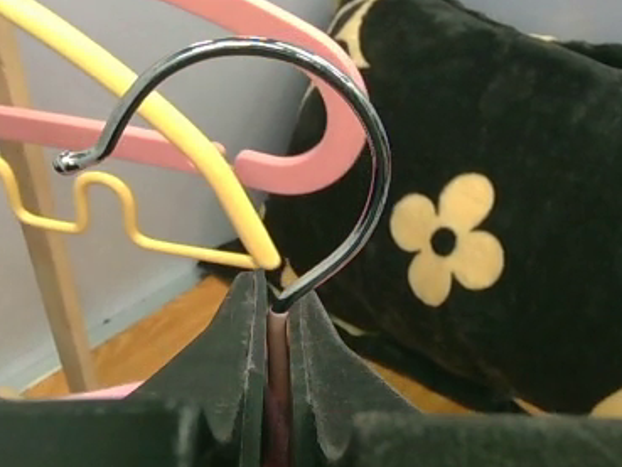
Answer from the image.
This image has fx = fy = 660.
Measured from the camera, the closer of the surface at column 73, row 127 and the surface at column 22, row 167 is the surface at column 73, row 127.
Relative to the camera, the surface at column 513, row 85 sits at a depth of 56.1 cm.
Measured from the camera, the surface at column 155, row 339 is 71.9 cm away.
Measured from the camera, the farther of the surface at column 518, row 316 and the surface at column 378, row 322 is the surface at column 378, row 322.
Seen from the camera, the surface at column 88, row 16 lies at a depth of 55.1 cm.
